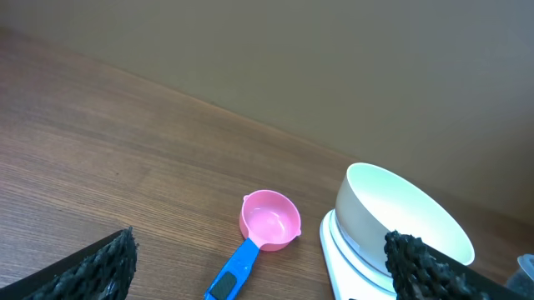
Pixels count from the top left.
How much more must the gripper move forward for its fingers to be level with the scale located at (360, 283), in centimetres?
13.5
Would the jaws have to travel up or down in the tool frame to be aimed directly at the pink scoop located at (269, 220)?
down
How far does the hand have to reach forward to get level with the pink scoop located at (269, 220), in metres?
0.203
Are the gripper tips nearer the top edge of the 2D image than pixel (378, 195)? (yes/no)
No.
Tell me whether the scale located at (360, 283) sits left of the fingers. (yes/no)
No.
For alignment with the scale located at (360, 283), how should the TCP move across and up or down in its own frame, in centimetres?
right by 10.5 and down by 19.5
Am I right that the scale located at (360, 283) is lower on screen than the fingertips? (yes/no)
Yes.
